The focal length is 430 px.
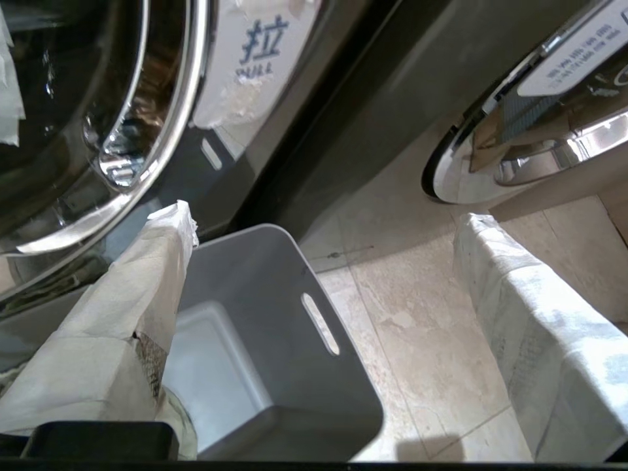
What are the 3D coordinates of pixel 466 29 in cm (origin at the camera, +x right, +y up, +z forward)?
(9.3, 12.6, 26.6)

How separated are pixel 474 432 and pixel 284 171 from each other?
2.208 feet

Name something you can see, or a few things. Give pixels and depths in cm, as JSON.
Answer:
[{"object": "floor tiles", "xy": [411, 314], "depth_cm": 85.2}]

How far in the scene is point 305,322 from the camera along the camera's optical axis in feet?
1.630

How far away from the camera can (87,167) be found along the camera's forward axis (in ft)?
0.683

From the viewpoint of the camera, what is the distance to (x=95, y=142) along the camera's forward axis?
19.8 centimetres

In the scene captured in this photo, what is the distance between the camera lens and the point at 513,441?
84.4 cm

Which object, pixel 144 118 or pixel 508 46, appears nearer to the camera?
pixel 144 118

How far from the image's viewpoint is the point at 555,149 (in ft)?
1.846

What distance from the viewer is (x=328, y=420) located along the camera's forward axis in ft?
1.699

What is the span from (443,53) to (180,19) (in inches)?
7.60

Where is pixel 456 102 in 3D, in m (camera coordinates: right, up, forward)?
(0.106, 0.099, 0.326)

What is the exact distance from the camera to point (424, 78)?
0.302m

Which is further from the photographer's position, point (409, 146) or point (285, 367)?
point (285, 367)

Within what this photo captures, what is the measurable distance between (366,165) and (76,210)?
0.252 metres

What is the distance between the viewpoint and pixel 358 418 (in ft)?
1.512

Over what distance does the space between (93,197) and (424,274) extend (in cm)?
77.4

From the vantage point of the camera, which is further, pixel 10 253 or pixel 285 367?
pixel 285 367
